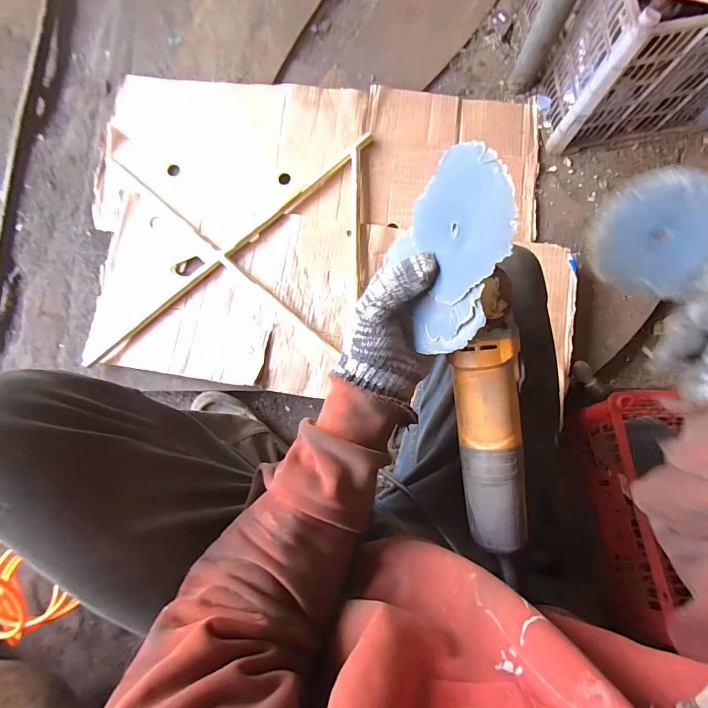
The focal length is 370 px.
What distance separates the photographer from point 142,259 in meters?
0.69

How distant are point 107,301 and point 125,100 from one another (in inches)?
15.57

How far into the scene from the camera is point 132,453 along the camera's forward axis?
1.015 feet

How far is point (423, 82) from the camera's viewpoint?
0.71 metres

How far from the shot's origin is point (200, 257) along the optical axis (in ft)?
2.25

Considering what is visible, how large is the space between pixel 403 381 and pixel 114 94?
2.781 ft

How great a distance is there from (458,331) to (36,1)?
119.3 centimetres

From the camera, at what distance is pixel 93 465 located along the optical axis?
28.6cm

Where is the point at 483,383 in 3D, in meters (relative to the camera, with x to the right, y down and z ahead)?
(0.119, 0.027, 0.344)

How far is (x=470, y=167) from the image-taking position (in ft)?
0.78

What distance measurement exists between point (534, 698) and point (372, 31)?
998 millimetres

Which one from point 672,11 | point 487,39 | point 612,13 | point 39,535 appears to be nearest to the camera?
point 39,535

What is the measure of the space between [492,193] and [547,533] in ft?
1.16

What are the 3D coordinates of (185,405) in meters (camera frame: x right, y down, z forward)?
(-0.311, 0.094, 0.687)

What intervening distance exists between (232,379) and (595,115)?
2.503ft

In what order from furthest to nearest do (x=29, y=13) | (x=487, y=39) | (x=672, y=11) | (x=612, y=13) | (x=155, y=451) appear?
(x=29, y=13) → (x=487, y=39) → (x=672, y=11) → (x=612, y=13) → (x=155, y=451)

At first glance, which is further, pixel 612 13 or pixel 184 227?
pixel 184 227

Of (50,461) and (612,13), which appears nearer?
(50,461)

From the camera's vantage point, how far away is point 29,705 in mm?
428

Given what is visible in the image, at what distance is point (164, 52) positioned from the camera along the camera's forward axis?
0.74 metres

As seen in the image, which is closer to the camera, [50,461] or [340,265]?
[50,461]

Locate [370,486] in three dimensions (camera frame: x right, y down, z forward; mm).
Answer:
(14, 112, 314)

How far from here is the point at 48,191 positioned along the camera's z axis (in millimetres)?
738
